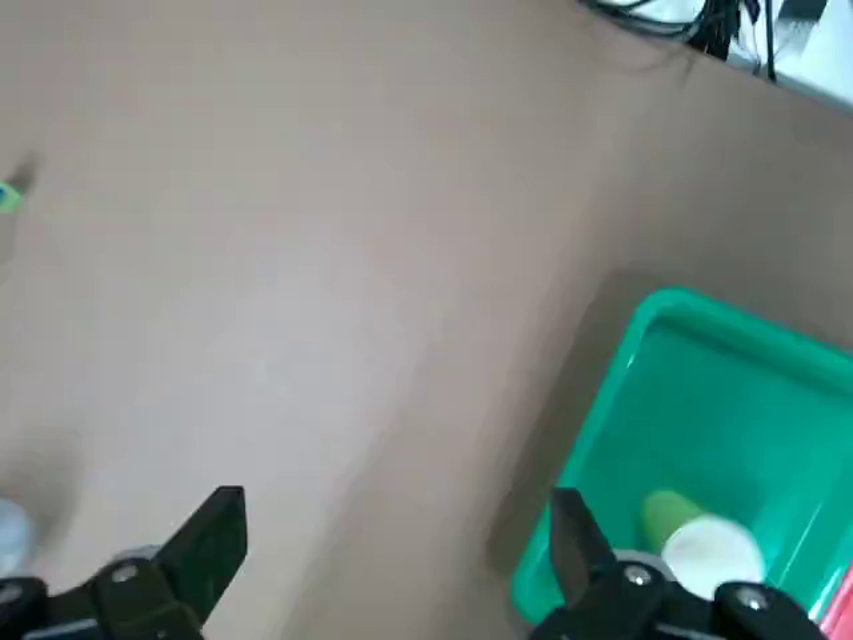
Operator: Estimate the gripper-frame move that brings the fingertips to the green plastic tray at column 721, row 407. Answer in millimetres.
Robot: It's 274 millimetres to the right, 63 millimetres down and 318 millimetres forward in the gripper's frame.
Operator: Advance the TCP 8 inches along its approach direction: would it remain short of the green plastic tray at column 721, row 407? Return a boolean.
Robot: True
